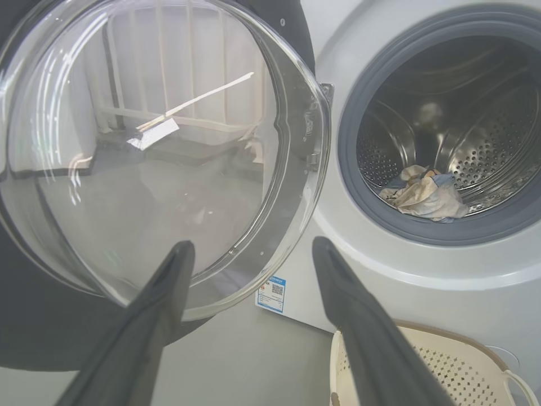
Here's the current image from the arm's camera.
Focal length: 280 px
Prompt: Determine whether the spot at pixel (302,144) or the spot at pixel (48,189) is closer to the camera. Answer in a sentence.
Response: That would be the spot at pixel (48,189).

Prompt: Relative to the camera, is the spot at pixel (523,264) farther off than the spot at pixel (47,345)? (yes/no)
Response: Yes

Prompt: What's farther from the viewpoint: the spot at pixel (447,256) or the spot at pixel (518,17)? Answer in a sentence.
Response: My answer is the spot at pixel (447,256).

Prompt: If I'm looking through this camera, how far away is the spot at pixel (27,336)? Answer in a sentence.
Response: The spot at pixel (27,336) sits about 7.9 inches away.

